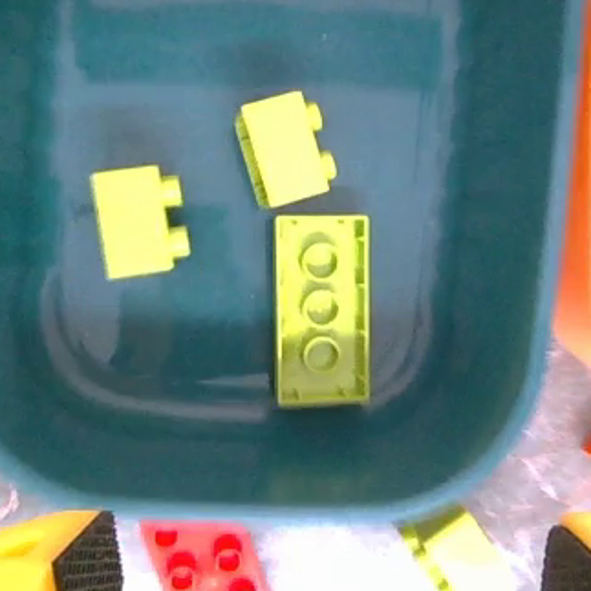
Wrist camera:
Operator: If you stood opposite the camera facing the lens, which side is the shorter green lego @ (447, 542) on, right or left?
Robot: Left.
Operator: Discarding the one that sits higher in the picture, which of the shorter green lego @ (447, 542) or the long lime green lego @ (321, 251) is kept?
Robot: The shorter green lego.
Operator: Suppose the image is rotated 180 degrees. Which of the shorter green lego @ (447, 542) or the long lime green lego @ (321, 251) would end up nearer the bottom edge?
Robot: The long lime green lego.
Operator: Viewed from the camera, which direction does the shorter green lego @ (447, 542) move if it trades places with the long lime green lego @ (321, 251): right or left?
Robot: Left.
